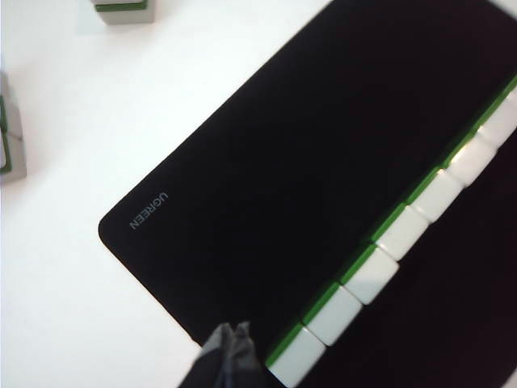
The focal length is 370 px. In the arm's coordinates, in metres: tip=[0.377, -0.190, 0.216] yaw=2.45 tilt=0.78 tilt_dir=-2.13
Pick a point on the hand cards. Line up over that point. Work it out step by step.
Hand cards: at (400, 231)
Spot straight below the gripper: (281, 311)
Error right in the image ≈ 0.076 m
Error up in the image ≈ 0.051 m
Image right, in the arm's axes = (cos(yaw), sin(yaw)) = (cos(2.45), sin(2.45)) = (-0.770, 0.638)
Image up, in the arm's axes = (-sin(yaw), cos(yaw)) = (-0.638, -0.770)
Move = error right · image right + error up · image up = 0.076 · (-0.770, 0.638) + 0.051 · (-0.638, -0.770) = (-0.091, 0.009) m
Target = tip + move = (0.377, -0.190) + (-0.091, 0.009) = (0.286, -0.181) m
Distance to move = √((-0.091)² + 0.009²) = 0.091 m
Lined up already (within 0.02 m)? 0.091 ≥ 0.02, so no
